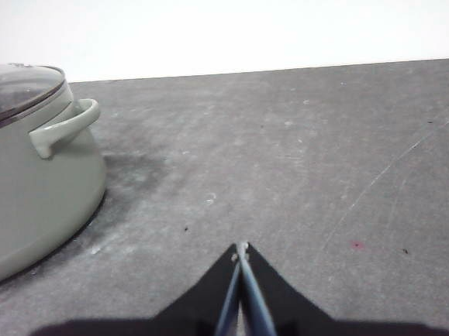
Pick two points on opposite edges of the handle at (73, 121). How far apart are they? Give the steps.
Real size ≈ 6.2 cm
Endpoints: (35, 147), (98, 105)
Size in the image = √((98 - 35)² + (147 - 105)²) = 76 px
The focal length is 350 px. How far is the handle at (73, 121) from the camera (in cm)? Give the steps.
Distance from the camera = focal length · real size / size in the image = 350 · 6.2 / 76 = 28.6 cm
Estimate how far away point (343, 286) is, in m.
0.262
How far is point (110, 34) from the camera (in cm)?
81.0
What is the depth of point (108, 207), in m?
0.392
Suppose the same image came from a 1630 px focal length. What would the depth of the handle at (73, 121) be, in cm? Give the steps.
Distance from the camera = focal length · real size / size in the image = 1630 · 6.2 / 76 = 133.0 cm
